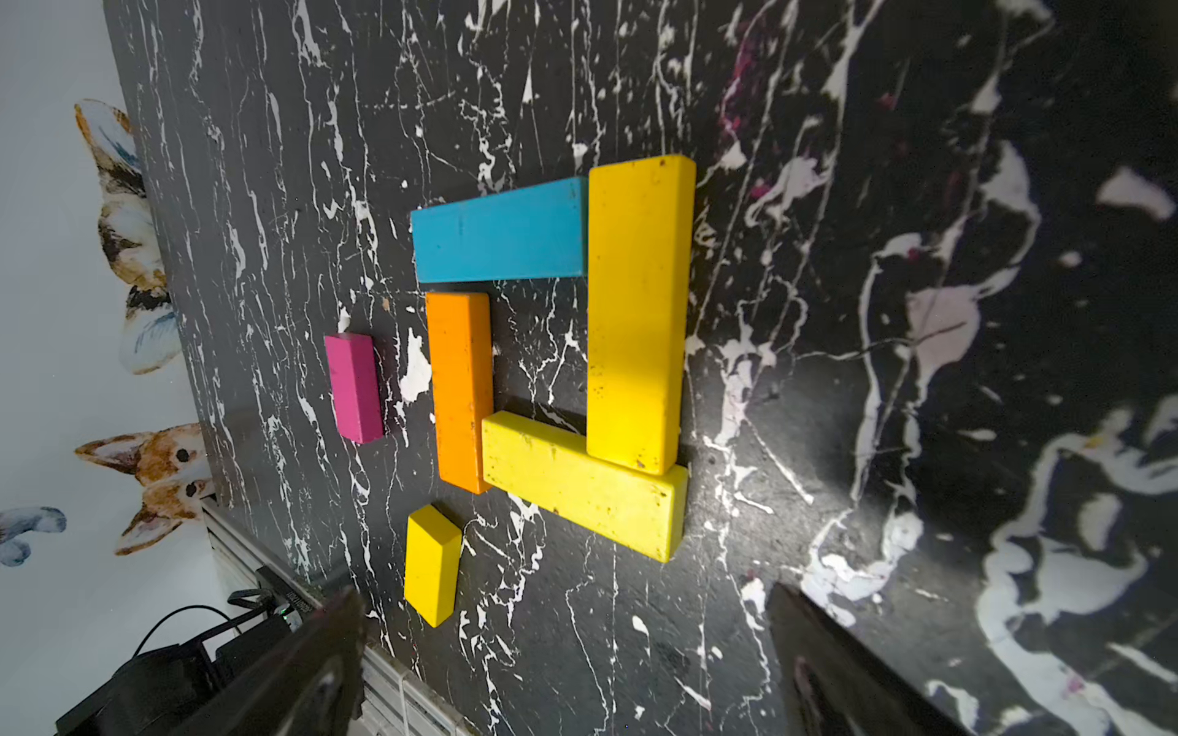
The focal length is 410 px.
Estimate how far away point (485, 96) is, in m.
0.163
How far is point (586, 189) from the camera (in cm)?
13.2
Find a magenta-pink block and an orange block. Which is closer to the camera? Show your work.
Magenta-pink block: at (350, 348), depth ≈ 23.6 cm
Orange block: at (456, 313), depth ≈ 17.7 cm
Comparison: 17.7 < 23.6
Closer to the camera: orange block
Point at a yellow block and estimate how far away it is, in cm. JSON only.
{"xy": [627, 504], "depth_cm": 14.3}
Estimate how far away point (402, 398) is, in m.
0.240
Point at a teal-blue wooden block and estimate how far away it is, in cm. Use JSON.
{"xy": [513, 233], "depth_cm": 15.0}
